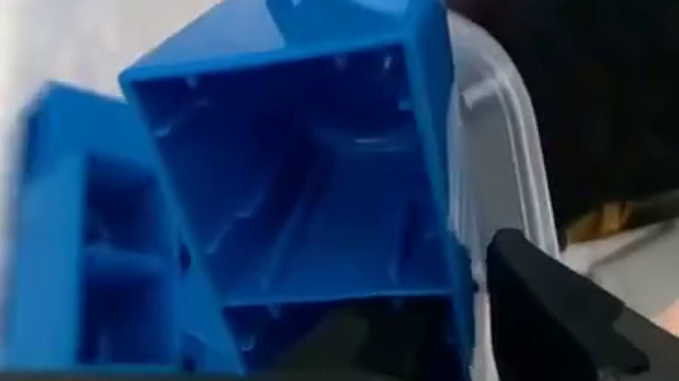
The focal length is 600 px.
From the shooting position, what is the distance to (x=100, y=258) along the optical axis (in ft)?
0.65

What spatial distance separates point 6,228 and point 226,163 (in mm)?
189

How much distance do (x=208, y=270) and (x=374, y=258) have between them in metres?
0.02

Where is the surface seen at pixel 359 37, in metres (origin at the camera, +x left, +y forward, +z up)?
(-0.003, 0.071, 0.018)

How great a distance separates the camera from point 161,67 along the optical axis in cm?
7.5

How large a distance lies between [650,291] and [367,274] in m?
0.81

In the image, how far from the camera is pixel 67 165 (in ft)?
0.64

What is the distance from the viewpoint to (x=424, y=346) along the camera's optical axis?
0.07 metres

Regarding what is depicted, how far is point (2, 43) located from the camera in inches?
10.15

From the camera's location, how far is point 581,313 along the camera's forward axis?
7.0 cm

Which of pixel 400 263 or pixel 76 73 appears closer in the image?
pixel 400 263

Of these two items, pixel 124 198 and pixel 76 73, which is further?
pixel 76 73

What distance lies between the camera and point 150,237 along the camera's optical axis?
0.709ft

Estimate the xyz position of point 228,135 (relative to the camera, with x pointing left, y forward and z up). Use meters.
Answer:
(0.017, 0.095, 0.009)

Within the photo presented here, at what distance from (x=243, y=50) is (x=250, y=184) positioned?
2.9cm

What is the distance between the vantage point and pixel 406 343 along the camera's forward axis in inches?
2.58

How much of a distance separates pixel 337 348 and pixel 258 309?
0.083 feet

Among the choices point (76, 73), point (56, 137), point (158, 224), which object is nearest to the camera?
point (56, 137)

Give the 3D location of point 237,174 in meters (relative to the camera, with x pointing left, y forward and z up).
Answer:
(0.016, 0.097, 0.003)

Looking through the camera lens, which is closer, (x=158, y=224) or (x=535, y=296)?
(x=535, y=296)

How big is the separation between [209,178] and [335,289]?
0.03m

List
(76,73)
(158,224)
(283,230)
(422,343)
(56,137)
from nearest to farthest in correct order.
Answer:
(422,343) < (283,230) < (56,137) < (158,224) < (76,73)

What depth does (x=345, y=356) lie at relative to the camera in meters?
0.06
